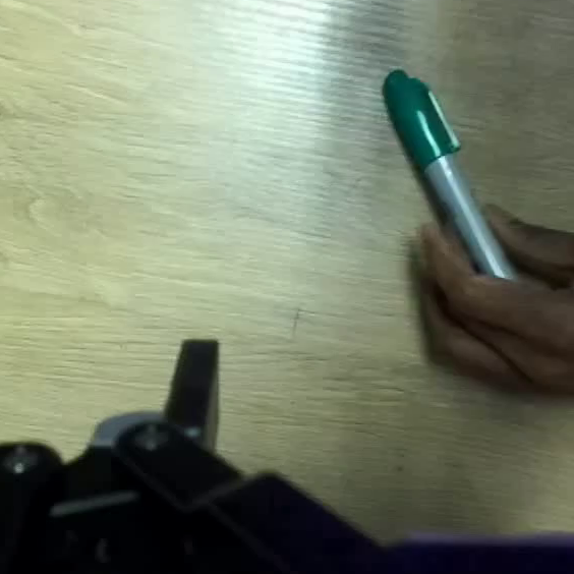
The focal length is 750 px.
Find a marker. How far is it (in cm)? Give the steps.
Position in the image: (426, 135)
Endpoints: (393, 71), (501, 277)
Apparent size = sqrt((501 - 393)^2 + (277 - 71)^2) = 233 px
Real size ≈ 12.0 cm
Depth = focal length * real size / apparent size = 750 * 12.0 / 233 = 38.6 cm
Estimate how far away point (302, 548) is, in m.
0.089
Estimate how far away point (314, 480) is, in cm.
42.5
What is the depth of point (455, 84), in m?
0.386
